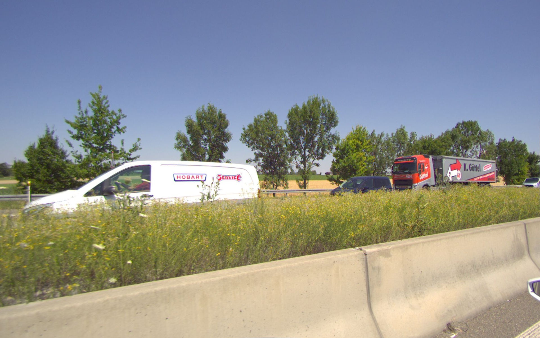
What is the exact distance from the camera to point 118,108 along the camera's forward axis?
70.1ft

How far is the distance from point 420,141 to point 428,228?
43172mm

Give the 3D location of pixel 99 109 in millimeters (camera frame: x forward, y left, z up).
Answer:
(20557, 12798, 4352)

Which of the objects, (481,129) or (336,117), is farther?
(481,129)

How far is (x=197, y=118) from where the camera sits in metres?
25.0

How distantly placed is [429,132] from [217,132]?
33737 millimetres

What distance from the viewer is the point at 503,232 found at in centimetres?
394

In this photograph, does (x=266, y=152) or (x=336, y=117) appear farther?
(x=336, y=117)

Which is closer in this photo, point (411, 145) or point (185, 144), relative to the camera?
point (185, 144)

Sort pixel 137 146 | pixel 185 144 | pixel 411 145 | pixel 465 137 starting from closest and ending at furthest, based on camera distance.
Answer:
1. pixel 137 146
2. pixel 185 144
3. pixel 411 145
4. pixel 465 137

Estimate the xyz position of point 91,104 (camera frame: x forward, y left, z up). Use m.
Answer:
(19.76, 12.86, 4.55)

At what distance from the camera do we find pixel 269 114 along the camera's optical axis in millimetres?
28234

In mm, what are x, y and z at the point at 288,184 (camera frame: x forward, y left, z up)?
(7963, -470, -362)

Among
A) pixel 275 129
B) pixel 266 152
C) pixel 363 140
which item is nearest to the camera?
pixel 275 129

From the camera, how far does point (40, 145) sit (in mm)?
19119

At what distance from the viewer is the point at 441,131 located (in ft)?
155

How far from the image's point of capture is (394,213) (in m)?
3.76

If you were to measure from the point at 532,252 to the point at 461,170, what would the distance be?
27.2 meters

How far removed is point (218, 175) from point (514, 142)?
70.0 metres

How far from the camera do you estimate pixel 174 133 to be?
80.1 ft

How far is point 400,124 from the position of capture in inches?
1500

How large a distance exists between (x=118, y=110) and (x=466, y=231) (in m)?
23.4

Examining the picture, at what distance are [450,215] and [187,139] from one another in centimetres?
2385
